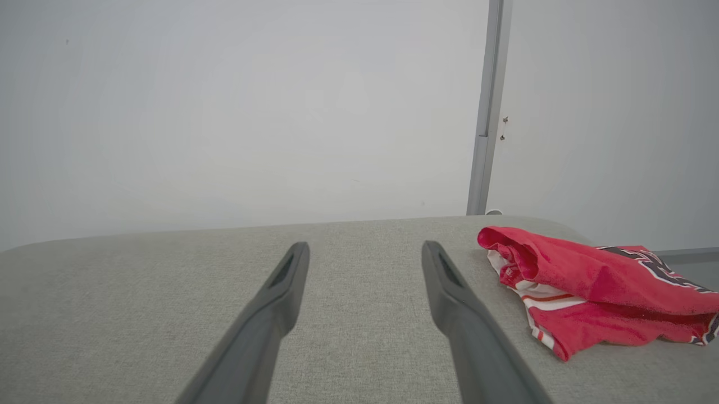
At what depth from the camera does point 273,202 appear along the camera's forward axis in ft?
2.08

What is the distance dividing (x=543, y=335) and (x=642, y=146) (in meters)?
0.71

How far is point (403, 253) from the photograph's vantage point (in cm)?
37.3

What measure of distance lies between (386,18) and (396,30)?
0.088ft

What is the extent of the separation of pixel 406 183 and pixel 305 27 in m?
0.37

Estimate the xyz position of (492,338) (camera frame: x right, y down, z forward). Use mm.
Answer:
(32, 33, 65)

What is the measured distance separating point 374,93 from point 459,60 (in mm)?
172

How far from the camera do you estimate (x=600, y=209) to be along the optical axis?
707mm

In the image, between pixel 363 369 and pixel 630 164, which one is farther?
pixel 630 164

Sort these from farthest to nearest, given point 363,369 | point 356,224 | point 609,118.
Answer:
1. point 609,118
2. point 356,224
3. point 363,369

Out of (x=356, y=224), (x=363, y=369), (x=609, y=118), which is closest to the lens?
(x=363, y=369)

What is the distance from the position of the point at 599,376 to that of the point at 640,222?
77.4 centimetres

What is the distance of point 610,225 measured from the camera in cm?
72.5

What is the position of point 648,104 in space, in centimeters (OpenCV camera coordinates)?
(67.2, -22.1, 61.1)

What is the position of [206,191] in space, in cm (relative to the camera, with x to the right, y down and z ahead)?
(-33.7, -2.0, 62.0)

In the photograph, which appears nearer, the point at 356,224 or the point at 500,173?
the point at 356,224

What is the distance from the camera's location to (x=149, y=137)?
0.57m

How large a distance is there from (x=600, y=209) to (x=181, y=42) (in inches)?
40.49

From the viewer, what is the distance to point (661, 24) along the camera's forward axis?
1.811 ft

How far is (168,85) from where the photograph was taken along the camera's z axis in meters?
0.53

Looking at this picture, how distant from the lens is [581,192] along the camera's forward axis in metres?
0.69

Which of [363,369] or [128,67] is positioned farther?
[128,67]

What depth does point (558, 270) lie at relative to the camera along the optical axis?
24.4 centimetres
